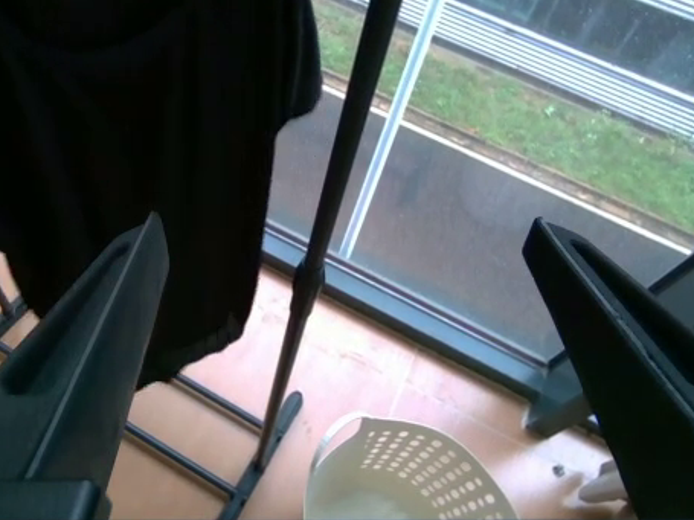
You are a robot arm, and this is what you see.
The point at column 289, row 211 or the point at column 620, row 218, which one's closer?
1: the point at column 620, row 218
2: the point at column 289, row 211

1

Determine whether the point at column 514, row 467 is positioned farther from the camera than the point at column 594, row 131.
1: No
2: Yes

2

i need the depth for the point at column 484, row 398
1: 98 cm
2: 64 cm
3: 42 cm
4: 151 cm

4

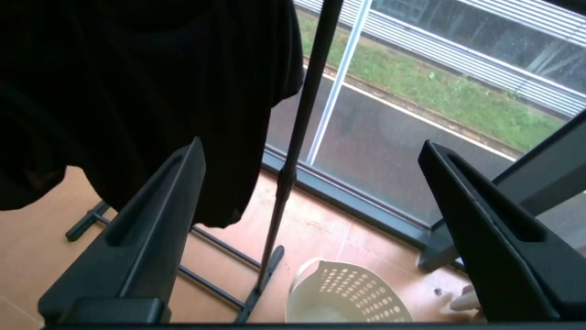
The point at column 454, row 90 or the point at column 415, row 193, which one's closer?
1: the point at column 415, row 193
2: the point at column 454, row 90

2

Determine whether the point at column 307, row 180 is positioned farther from the camera than the point at column 570, row 60.
1: No
2: Yes

2

i need the depth for the point at column 373, row 296
1: 111 cm
2: 54 cm
3: 27 cm

1

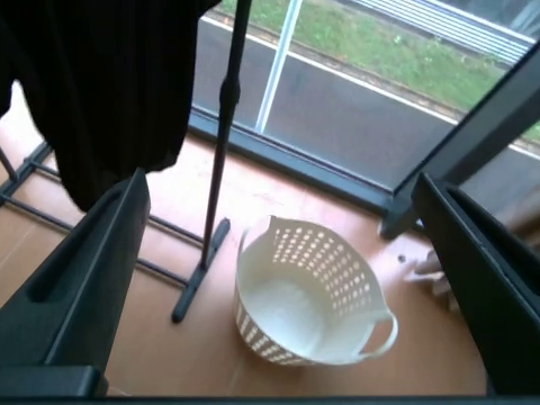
The point at column 528, row 92 or the point at column 385, row 124, which one's closer?
1: the point at column 385, row 124
2: the point at column 528, row 92

2

Determine whether the point at column 37, row 228 is positioned farther from the camera than the point at column 421, row 307.
1: Yes
2: No

2

i need the depth for the point at column 204, row 249
1: 187 cm
2: 116 cm
3: 485 cm
4: 301 cm

2

